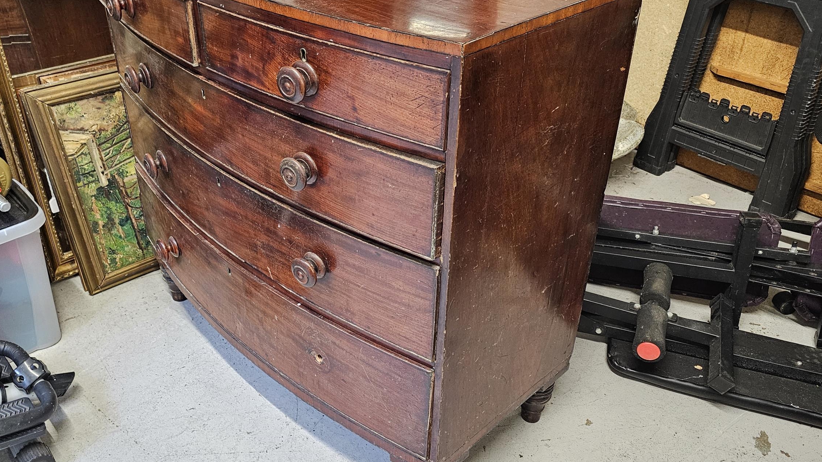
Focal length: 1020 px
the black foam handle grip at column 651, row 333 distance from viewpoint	2.3 metres
